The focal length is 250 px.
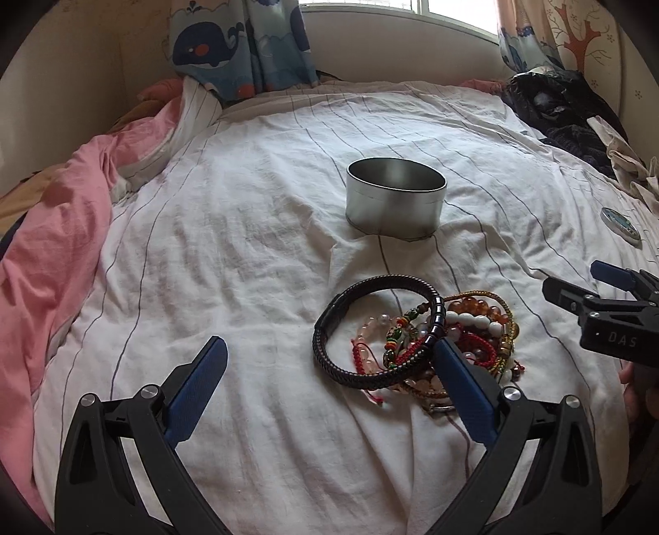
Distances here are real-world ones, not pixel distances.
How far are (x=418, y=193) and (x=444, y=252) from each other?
0.054 meters

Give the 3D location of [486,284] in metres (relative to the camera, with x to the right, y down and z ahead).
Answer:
(0.127, 0.012, 0.175)

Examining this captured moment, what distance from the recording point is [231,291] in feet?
0.590

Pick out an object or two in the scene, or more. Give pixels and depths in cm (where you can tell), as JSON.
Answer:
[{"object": "black braided band", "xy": [330, 354]}, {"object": "pink quilt", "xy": [54, 231]}, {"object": "open round metal tin", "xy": [396, 204], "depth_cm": 19.7}]

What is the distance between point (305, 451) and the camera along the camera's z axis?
0.306ft

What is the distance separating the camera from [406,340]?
0.135 metres

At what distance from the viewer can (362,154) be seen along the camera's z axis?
366 mm

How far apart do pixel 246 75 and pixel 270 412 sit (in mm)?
952

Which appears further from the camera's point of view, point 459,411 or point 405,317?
point 405,317

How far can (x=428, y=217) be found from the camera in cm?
20.8

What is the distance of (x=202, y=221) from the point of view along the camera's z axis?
0.238 m

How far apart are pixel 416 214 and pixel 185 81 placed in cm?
79.0

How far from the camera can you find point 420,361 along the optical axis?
10.8cm

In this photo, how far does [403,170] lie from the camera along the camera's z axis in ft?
0.838

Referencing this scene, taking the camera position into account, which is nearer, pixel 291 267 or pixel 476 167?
pixel 291 267

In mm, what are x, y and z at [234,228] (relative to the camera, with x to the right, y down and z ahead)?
(-88, -38, 226)

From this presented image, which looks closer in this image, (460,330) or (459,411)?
(459,411)

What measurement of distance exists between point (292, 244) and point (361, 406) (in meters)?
0.139
